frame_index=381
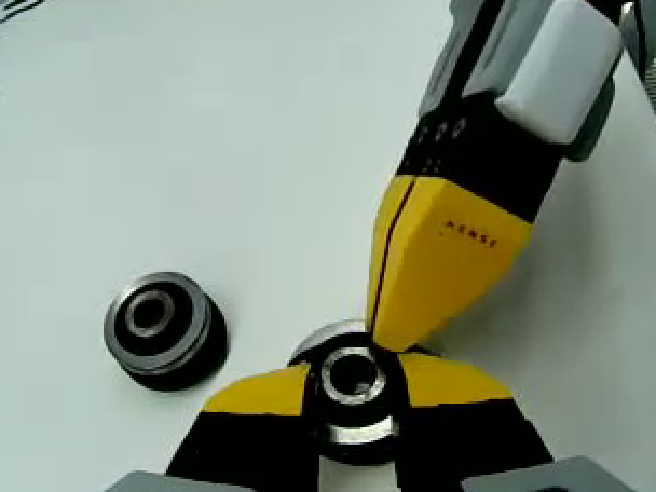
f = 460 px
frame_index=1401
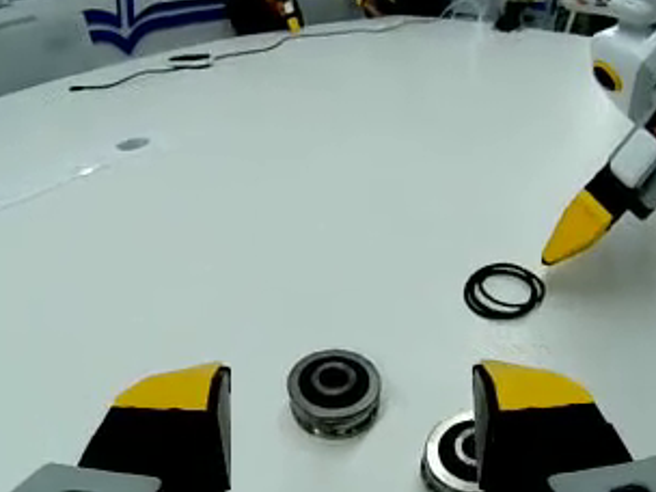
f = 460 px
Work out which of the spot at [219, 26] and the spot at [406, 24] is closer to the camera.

The spot at [406, 24].

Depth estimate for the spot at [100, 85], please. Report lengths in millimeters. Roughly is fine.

777 millimetres.

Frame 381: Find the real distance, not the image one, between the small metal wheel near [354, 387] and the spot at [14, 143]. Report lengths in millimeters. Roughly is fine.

317 millimetres.

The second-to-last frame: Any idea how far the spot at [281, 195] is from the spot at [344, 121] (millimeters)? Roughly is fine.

61 millimetres.

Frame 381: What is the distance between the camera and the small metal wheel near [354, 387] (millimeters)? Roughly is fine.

139 millimetres.

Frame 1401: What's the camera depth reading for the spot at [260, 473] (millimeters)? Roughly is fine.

180 millimetres.

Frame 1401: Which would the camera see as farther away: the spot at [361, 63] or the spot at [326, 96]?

The spot at [361, 63].

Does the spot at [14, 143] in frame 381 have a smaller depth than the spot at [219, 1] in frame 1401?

Yep.

